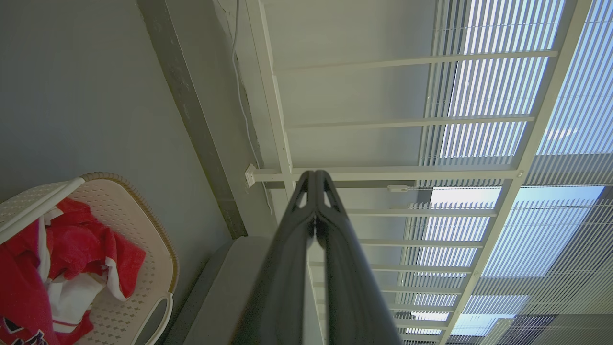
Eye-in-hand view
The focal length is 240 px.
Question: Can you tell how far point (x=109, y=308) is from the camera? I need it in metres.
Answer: 0.402 m

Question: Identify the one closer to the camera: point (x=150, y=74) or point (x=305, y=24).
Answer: Point (x=150, y=74)

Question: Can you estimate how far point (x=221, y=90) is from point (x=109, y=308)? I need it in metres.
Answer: 0.637 m

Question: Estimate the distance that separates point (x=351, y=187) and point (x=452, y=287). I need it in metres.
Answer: 0.817 m

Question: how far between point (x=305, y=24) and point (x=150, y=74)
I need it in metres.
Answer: 0.567 m

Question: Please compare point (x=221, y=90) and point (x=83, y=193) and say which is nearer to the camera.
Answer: Point (x=83, y=193)

